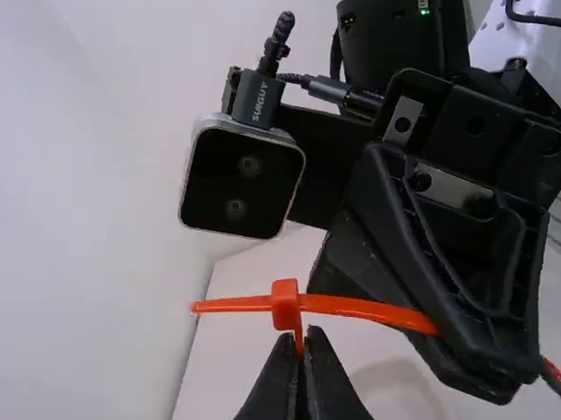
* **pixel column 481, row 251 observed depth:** 0.121 meters.
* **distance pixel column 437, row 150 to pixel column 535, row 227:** 0.042 meters.
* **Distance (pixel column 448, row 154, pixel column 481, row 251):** 0.038 meters.
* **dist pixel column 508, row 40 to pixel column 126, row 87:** 0.822 meters.
